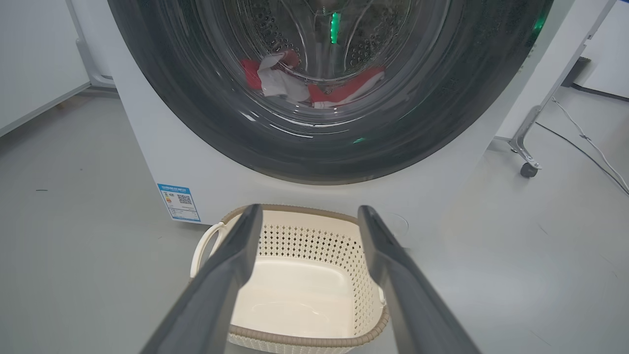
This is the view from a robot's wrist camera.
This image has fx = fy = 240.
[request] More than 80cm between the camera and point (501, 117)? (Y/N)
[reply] N
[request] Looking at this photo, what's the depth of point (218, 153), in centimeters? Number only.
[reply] 40.7
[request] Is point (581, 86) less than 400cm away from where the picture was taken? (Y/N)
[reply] Y
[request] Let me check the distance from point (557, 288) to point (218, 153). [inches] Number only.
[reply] 31.9
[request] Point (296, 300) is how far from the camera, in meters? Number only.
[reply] 0.457
